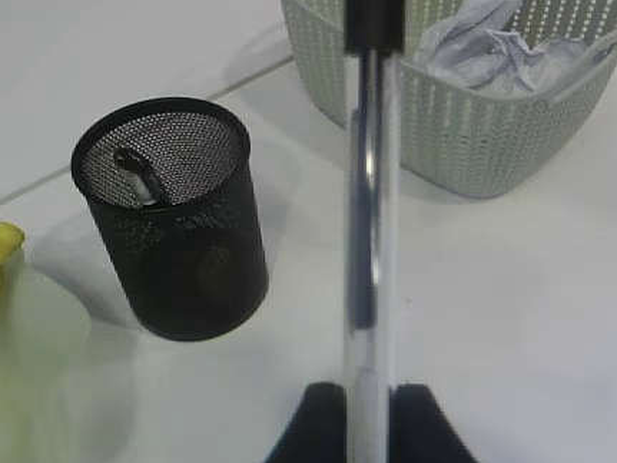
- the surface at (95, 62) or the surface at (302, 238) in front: the surface at (302, 238)
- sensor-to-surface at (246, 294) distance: 38.5 cm
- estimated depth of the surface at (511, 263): 41.2 cm
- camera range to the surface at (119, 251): 35.0 cm
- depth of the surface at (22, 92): 54.8 cm
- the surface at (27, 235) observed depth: 45.1 cm
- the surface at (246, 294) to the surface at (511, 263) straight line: 15.7 cm
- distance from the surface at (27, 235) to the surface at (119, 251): 13.0 cm
